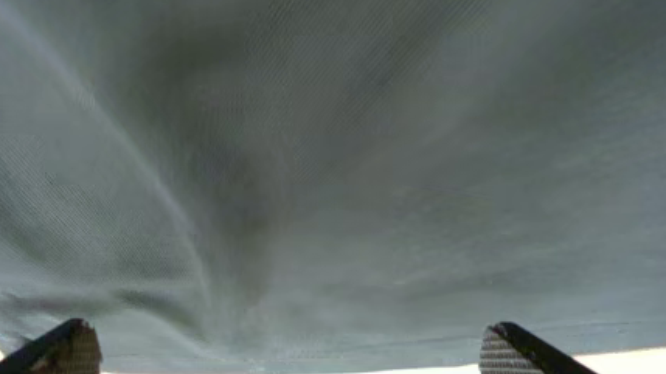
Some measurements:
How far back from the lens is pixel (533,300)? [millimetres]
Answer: 156mm.
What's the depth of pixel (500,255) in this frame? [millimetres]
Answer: Roughly 145mm from the viewpoint.
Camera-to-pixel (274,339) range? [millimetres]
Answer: Roughly 185mm.
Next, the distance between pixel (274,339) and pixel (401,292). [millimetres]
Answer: Somewhere around 54mm.
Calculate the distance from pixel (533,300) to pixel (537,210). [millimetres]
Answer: ~36mm
